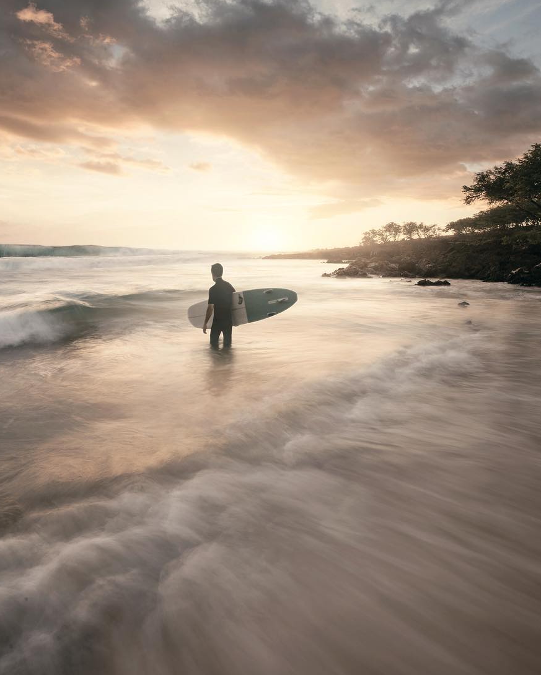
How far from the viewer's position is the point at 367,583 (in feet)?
7.89

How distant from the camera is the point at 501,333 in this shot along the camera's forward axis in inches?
427

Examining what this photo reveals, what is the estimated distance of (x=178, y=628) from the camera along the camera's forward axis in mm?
2110

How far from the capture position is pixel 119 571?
247 cm

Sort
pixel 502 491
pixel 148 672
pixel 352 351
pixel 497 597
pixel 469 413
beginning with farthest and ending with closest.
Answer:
pixel 352 351 > pixel 469 413 > pixel 502 491 > pixel 497 597 > pixel 148 672

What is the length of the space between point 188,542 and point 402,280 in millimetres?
32362

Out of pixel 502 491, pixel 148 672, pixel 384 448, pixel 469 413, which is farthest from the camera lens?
pixel 469 413

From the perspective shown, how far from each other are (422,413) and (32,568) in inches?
184

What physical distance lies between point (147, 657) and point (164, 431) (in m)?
2.92

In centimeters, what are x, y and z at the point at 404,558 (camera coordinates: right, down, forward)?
(97, 159, 259)

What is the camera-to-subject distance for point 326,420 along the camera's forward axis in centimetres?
507

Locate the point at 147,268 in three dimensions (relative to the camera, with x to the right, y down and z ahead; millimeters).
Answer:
(-15645, -8868, 44456)

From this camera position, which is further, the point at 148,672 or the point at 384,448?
the point at 384,448

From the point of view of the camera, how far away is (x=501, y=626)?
2091 mm

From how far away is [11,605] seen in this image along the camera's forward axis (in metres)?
2.19

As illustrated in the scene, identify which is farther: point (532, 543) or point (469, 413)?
point (469, 413)

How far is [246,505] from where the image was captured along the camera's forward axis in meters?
3.19

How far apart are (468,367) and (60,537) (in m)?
7.44

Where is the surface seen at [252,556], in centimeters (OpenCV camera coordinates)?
(-13, 158, 259)

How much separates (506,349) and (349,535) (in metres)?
8.21

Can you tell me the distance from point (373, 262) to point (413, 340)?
3347 cm

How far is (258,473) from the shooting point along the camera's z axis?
3732 millimetres

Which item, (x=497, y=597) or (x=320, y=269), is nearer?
(x=497, y=597)
